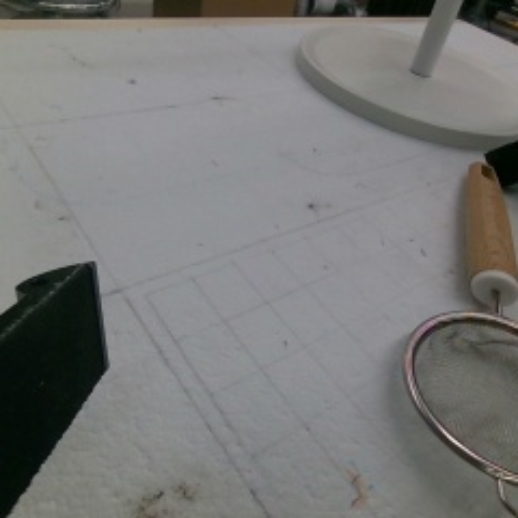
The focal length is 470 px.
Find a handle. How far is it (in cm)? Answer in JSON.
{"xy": [488, 232], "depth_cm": 21.9}
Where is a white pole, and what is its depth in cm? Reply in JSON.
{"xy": [434, 48], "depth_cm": 37.6}
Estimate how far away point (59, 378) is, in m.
0.07
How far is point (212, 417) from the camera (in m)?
0.15
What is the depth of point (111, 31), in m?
0.36
